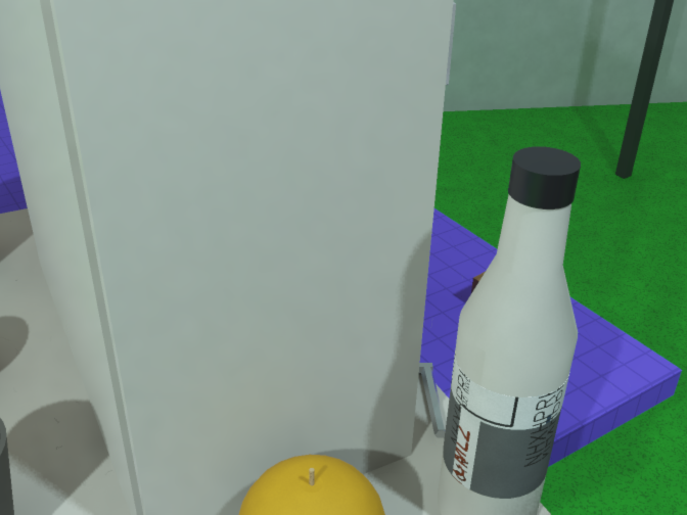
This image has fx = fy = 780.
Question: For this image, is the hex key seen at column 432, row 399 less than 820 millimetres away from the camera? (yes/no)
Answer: Yes.

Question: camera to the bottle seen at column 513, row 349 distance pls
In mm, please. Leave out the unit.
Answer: 378

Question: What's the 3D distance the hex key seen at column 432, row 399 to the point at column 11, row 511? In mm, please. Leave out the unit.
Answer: 275

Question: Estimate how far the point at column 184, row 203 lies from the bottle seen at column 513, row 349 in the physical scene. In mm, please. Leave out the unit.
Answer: 171

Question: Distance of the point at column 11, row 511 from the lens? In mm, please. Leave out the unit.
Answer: 431

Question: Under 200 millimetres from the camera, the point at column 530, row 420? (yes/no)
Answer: No.

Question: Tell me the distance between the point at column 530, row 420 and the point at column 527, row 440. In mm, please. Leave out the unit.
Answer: 15

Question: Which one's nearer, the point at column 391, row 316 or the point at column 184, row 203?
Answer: point at column 184, row 203

